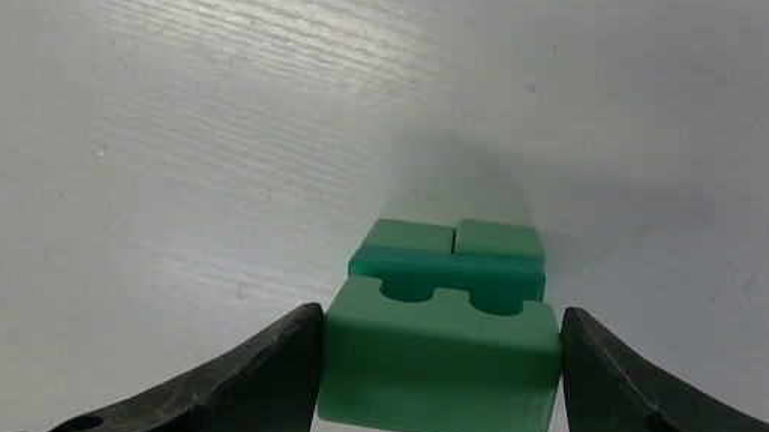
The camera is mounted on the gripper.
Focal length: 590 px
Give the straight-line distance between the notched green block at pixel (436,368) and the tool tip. About 1.3 cm from the notched green block at pixel (436,368).
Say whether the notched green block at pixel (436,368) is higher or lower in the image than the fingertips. In the image, the notched green block at pixel (436,368) appears lower than the fingertips.
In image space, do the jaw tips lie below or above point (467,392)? In the image, the jaw tips are above point (467,392).
